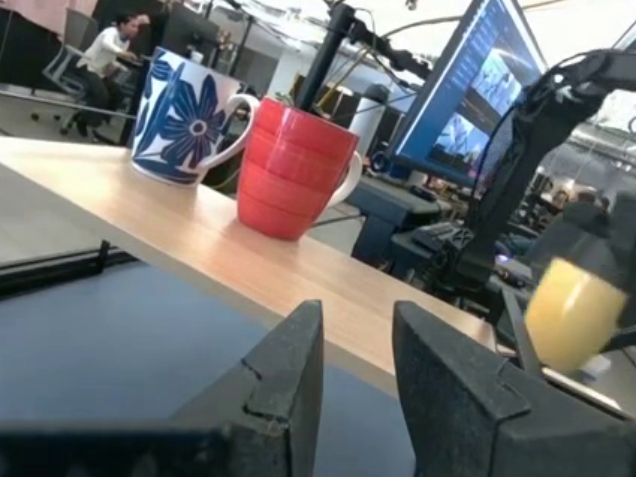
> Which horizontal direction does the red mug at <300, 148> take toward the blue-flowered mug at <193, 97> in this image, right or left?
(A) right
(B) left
B
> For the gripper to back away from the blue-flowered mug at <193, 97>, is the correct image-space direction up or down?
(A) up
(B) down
B
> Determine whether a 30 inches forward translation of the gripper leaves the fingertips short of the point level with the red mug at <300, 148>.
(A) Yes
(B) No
B
